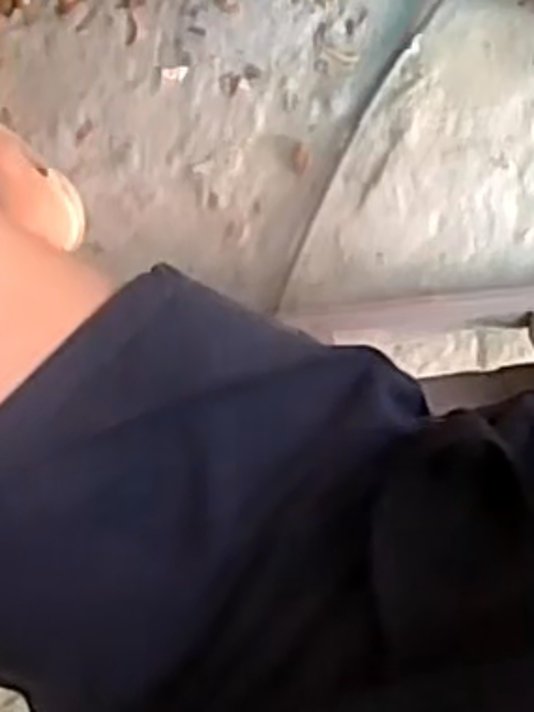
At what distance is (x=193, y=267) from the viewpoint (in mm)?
830

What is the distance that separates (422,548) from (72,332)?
14.5cm

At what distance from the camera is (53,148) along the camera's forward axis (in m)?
0.81

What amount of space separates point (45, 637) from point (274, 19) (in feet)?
1.73

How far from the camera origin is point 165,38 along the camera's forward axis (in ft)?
2.64

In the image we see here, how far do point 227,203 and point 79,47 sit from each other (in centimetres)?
15.7

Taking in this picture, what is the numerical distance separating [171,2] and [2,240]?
44.0 cm

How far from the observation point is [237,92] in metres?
0.82

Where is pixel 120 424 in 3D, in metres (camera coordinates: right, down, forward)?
(-0.051, 0.023, 0.406)

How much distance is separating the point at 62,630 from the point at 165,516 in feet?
0.18

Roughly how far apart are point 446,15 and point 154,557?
0.56 metres

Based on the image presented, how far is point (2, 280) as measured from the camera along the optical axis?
40.5cm

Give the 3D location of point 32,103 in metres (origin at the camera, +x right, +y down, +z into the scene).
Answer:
(-0.171, -0.183, 0.801)

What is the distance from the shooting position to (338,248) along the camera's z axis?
2.753ft

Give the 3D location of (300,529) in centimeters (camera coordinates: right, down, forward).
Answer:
(1.3, 6.2, 42.6)

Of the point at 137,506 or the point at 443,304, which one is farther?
the point at 443,304

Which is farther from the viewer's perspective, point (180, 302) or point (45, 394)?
point (180, 302)

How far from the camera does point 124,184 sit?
2.694 ft

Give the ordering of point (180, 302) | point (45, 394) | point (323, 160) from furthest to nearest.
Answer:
point (323, 160)
point (180, 302)
point (45, 394)

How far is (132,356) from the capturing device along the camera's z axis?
41.8cm

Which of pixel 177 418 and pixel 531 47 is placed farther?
pixel 531 47

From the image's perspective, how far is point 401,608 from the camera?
0.39m

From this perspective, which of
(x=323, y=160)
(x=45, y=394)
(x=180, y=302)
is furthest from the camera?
(x=323, y=160)
